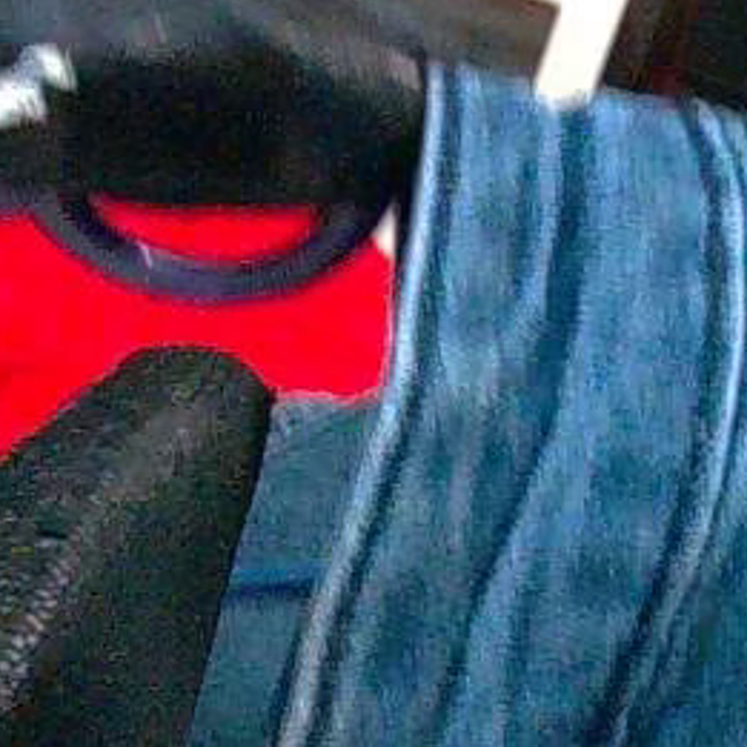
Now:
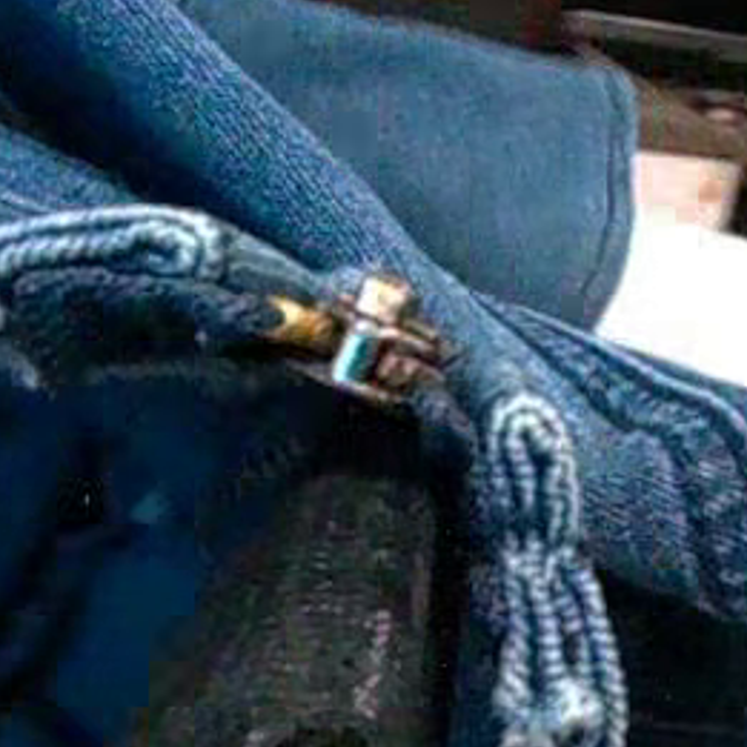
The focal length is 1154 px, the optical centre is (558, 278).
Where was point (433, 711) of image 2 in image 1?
on the gripper
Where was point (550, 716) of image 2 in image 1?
moved
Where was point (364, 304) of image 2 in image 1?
moved
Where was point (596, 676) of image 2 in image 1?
moved
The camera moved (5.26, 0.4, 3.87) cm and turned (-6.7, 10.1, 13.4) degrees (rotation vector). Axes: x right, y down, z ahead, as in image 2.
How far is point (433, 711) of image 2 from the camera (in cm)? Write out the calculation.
Match in image 1: it moves with the camera, so can't triangulate
Depth by eye: about 6.5 cm
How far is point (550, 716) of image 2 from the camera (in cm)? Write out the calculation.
Match in image 1: it moved, so can't triangulate
Depth by eye: about 7.1 cm
